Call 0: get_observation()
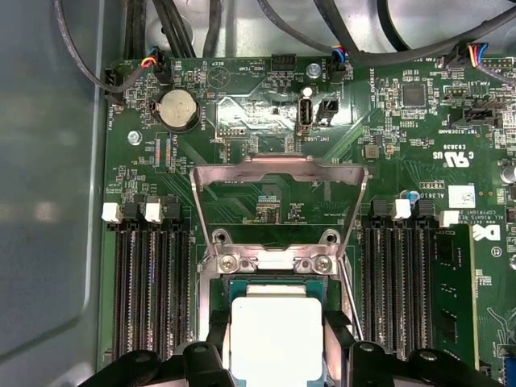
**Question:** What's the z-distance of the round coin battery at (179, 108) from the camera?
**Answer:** ~16 centimeters.

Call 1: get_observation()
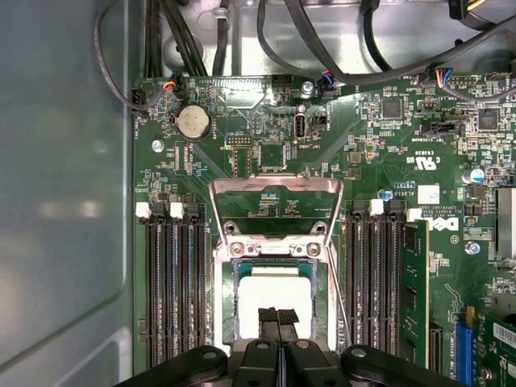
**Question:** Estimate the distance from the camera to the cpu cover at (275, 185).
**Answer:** ~19 centimeters.

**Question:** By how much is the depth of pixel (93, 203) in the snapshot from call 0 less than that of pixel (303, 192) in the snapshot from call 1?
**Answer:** 4 centimeters.

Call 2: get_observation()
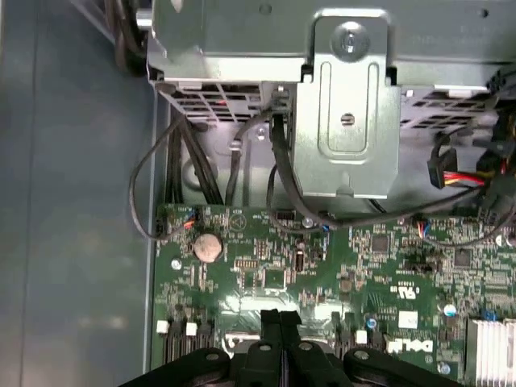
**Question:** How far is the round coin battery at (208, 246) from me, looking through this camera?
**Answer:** ~23 centimeters.

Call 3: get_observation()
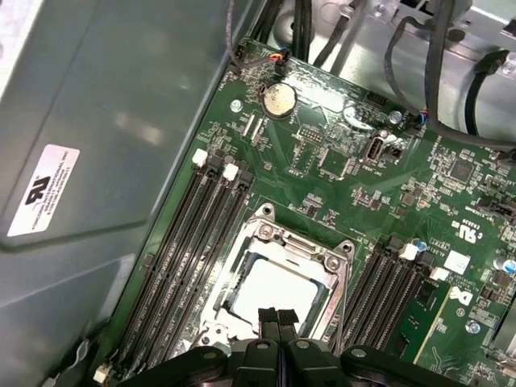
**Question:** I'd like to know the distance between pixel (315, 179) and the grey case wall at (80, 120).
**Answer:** ~14 centimeters.

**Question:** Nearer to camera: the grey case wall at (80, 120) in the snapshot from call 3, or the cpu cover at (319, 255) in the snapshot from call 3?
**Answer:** The grey case wall.

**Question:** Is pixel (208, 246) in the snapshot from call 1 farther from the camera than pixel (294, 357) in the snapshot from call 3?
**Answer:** Yes.

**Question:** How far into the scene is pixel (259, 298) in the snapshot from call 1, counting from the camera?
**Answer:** ~19 centimeters.

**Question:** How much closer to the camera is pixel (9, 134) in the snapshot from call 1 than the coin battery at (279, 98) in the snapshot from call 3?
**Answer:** 9 centimeters.

